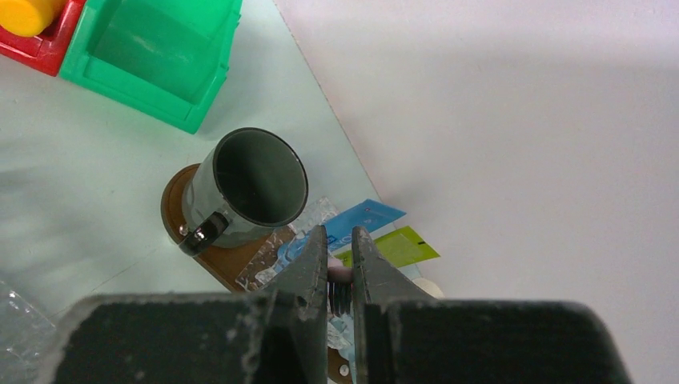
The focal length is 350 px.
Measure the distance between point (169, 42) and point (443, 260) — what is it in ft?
1.620

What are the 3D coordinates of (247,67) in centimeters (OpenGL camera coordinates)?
(-13.3, 17.6, -48.0)

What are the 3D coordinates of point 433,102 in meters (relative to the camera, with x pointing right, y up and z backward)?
(0.131, 0.132, -0.494)

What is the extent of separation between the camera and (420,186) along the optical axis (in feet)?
1.781

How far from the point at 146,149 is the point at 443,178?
39.1 centimetres

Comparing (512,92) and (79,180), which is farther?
(512,92)

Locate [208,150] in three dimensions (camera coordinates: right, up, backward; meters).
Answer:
(-0.151, 0.049, -0.389)

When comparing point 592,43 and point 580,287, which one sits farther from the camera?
point 580,287

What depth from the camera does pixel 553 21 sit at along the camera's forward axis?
0.388m

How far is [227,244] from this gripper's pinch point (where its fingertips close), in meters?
0.196

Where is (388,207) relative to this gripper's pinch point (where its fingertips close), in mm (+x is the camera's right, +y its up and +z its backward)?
(37, 6, -125)

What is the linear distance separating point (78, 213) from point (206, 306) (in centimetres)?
32.4

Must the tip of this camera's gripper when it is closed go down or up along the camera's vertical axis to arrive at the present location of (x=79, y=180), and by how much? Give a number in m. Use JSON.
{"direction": "up", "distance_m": 0.028}

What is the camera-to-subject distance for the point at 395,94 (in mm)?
525

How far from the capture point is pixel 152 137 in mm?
351

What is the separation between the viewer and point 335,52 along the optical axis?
1.849 ft

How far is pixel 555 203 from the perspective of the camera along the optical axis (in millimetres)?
441

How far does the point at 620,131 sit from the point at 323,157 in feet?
1.197

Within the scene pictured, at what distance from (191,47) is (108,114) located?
145 millimetres

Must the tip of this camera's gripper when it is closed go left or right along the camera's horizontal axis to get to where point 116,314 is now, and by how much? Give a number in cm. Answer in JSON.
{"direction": "left", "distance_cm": 2.2}

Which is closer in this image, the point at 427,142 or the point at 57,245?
the point at 57,245

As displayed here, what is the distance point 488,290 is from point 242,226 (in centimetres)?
41.7

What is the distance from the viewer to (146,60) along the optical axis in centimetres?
38.0

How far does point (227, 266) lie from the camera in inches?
12.92

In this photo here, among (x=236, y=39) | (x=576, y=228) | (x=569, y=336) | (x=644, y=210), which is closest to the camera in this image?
(x=569, y=336)

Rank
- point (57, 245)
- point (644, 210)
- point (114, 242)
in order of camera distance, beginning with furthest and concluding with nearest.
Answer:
point (644, 210) → point (114, 242) → point (57, 245)

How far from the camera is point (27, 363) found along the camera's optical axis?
23.2cm
